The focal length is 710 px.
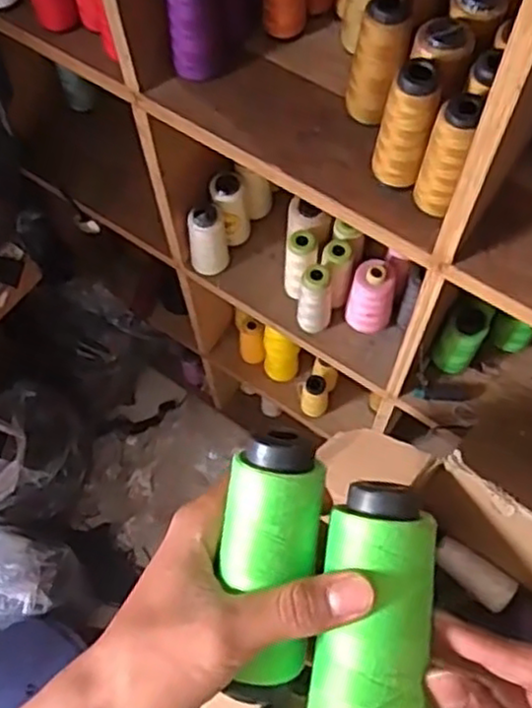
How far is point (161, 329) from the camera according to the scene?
1.319m

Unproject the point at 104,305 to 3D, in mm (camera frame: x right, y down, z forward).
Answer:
(-282, -84, 1230)

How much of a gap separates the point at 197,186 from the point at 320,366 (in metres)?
0.412

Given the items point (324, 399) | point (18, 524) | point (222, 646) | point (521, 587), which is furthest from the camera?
point (18, 524)

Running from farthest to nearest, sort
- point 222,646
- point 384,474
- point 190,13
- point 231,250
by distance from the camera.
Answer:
1. point 231,250
2. point 384,474
3. point 190,13
4. point 222,646

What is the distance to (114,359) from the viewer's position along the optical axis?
1351 millimetres

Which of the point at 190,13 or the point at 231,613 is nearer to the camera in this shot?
the point at 231,613

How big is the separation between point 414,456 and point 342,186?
28.6 centimetres

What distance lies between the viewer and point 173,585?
307 millimetres

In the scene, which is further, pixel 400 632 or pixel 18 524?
pixel 18 524

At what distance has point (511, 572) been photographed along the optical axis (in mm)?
877

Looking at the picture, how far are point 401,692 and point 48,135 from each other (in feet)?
3.158

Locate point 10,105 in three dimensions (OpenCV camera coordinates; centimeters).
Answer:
(-34.8, -33.7, 95.6)

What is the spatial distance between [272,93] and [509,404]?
471 millimetres

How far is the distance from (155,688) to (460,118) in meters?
0.437

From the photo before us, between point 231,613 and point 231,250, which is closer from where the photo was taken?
point 231,613

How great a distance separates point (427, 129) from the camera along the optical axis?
1.834 ft

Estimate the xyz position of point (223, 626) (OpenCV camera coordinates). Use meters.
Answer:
(-0.017, 0.109, 0.281)

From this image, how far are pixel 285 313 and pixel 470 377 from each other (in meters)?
0.247

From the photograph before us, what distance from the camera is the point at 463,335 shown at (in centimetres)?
81.4

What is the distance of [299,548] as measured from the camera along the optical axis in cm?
30.5

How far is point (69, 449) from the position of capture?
4.282 feet

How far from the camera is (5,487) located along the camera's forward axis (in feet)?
3.419
